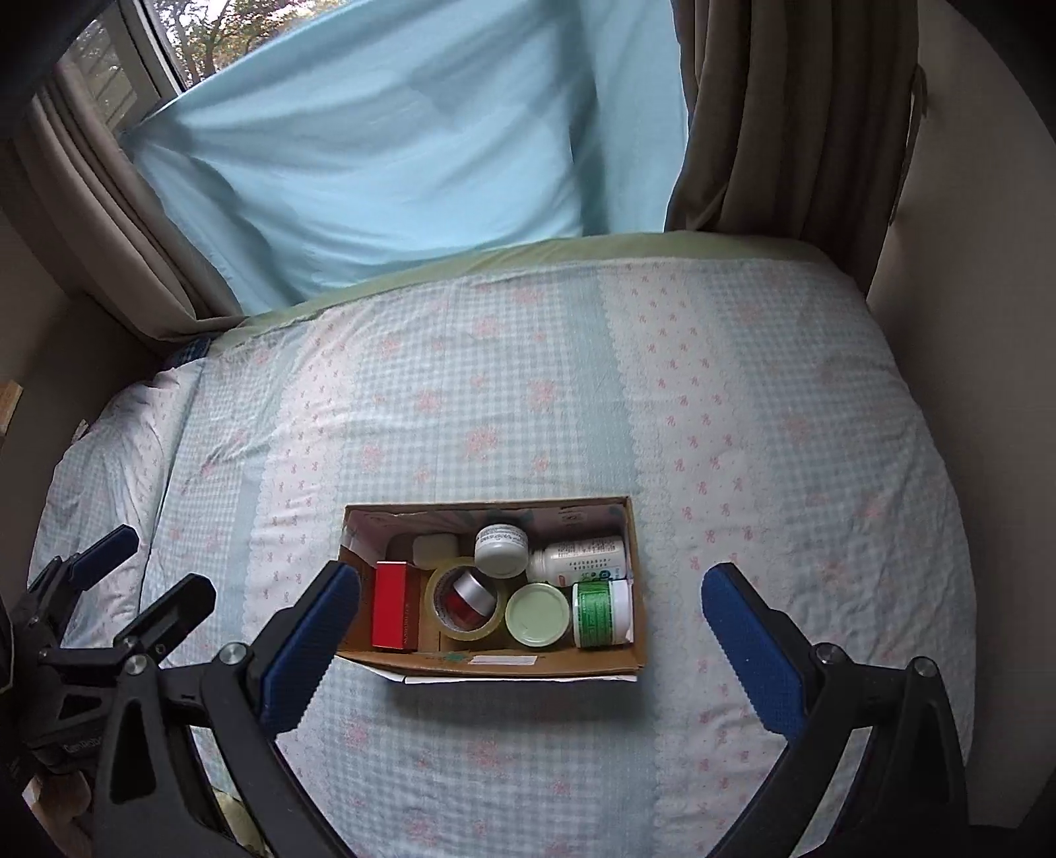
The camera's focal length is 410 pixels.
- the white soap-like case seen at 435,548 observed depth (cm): 47.5
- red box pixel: 395,613
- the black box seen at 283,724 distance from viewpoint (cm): no black box visible
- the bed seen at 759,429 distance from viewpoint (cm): 47.8
